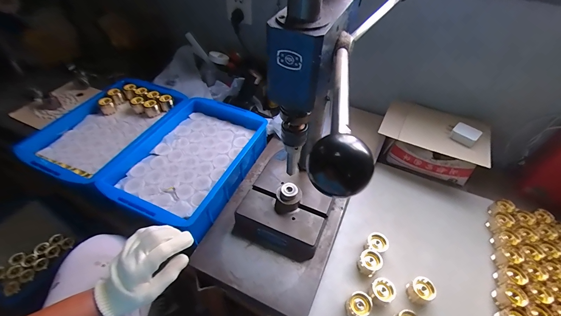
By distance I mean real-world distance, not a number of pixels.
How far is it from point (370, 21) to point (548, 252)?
59.8 centimetres

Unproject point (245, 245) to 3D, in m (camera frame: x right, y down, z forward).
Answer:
(-0.072, 0.181, 0.561)

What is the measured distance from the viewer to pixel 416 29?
0.673m

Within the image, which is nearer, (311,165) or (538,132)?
(311,165)

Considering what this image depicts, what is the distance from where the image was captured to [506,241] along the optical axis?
0.577 meters

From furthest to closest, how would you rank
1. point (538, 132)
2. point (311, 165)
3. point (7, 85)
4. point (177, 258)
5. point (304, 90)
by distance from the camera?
point (7, 85) → point (538, 132) → point (177, 258) → point (304, 90) → point (311, 165)

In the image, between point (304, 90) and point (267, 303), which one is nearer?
point (304, 90)

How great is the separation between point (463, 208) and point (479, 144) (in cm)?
16.0

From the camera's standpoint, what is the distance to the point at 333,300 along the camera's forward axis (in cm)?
50.8

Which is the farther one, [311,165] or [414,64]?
[414,64]

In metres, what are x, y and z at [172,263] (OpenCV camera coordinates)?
(-0.173, 0.169, 0.433)

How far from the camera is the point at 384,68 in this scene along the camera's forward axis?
0.745 m

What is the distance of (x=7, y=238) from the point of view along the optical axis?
0.861 m

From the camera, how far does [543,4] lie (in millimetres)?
566

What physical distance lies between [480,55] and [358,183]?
0.737 m

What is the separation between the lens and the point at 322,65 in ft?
1.005

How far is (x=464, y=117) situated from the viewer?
73.9cm

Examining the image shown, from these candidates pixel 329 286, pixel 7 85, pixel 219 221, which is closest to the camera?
pixel 329 286

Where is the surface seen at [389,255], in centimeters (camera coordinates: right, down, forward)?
(23.8, 21.2, 59.0)

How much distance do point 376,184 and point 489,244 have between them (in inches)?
10.57

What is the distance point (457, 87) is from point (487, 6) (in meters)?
0.191

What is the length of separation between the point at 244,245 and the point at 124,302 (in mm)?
226

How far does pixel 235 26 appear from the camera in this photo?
0.832 m
